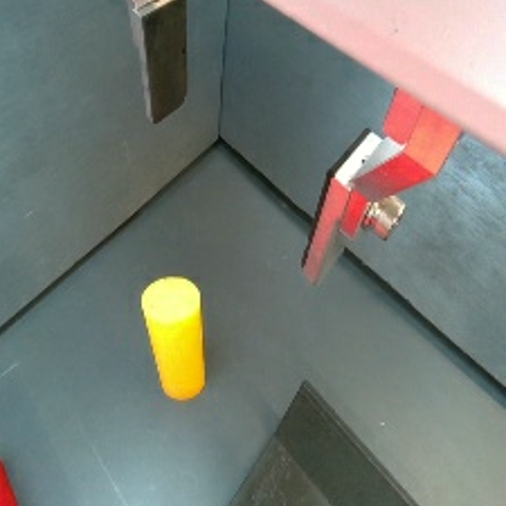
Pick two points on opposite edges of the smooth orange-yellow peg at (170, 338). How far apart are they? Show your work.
Physical size ~ 3.1 cm
Edges: (152, 340), (201, 336)
Size in pixels = sqrt((201 - 152)**2 + (340 - 336)**2) = 49 px
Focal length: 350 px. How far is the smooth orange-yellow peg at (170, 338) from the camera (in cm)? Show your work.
Depth = focal length * physical size / size in pixels = 350 * 3.1 / 49 = 22.1 cm
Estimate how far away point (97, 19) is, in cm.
32.9
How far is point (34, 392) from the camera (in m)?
0.284
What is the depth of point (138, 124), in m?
0.357
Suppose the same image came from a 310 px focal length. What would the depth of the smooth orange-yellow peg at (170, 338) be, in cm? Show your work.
Depth = focal length * physical size / size in pixels = 310 * 3.1 / 49 = 19.6 cm
